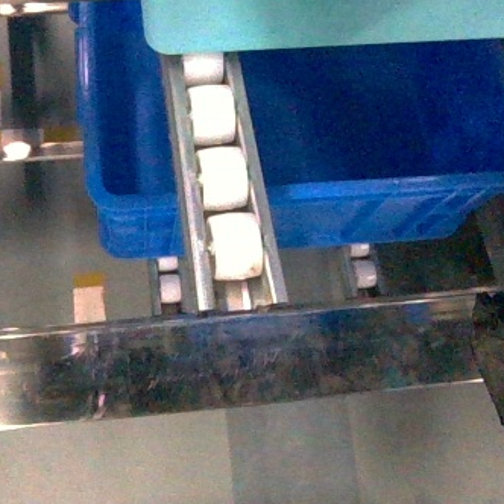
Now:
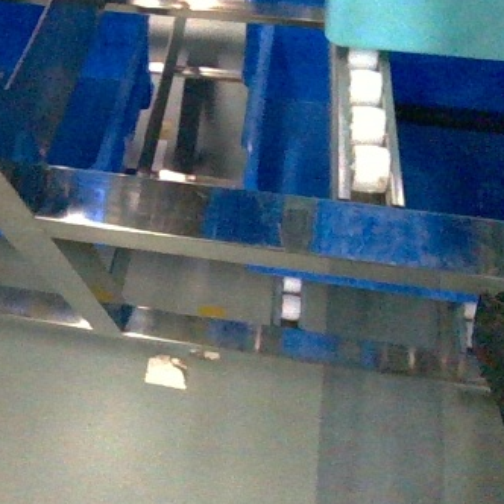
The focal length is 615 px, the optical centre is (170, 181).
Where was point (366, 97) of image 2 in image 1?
[215, 134]
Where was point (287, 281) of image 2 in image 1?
[162, 261]
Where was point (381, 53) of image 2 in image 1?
[226, 54]
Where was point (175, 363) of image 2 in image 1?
hidden
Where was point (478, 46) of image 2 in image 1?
[356, 34]
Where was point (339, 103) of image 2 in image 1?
[180, 143]
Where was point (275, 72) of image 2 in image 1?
[107, 7]
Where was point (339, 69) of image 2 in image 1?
[173, 80]
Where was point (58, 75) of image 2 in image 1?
out of view
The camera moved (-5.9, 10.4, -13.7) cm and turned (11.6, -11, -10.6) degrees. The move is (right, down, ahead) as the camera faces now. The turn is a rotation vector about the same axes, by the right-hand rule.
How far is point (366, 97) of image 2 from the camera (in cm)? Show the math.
Match in image 1: (215, 134)
Lens distortion: small
Corrected for the turn = (215, 134) rotated by (-11.6, 11, 10.6) degrees = (334, 280)
Disparity in y = 280 - 97 = 183 px
Pixels from centre = 280 - 181 = 99 px
Depth = (focal length · move down - pixels from centre · move ahead) / disparity = (615 · 10.4 - 99 · (-13.7)) / 183 = (6396 - (-1356.3)) / 183 = 7752.3 / 183 = 42.4 cm
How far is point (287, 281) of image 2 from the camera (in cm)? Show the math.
Match in image 1: (162, 261)
Lens distortion: small
Corrected for the turn = (162, 261) rotated by (-11.6, 11, 10.6) degrees = (256, 403)
Disparity in y = 403 - 281 = 122 px
Pixels from centre = 403 - 181 = 222 px
Depth = (focal length · move down - pixels from centre · move ahead) / disparity = (615 · 10.4 - 222 · (-13.7)) / 122 = (6396 - (-3041.4)) / 122 = 9437.4 / 122 = 77.4 cm
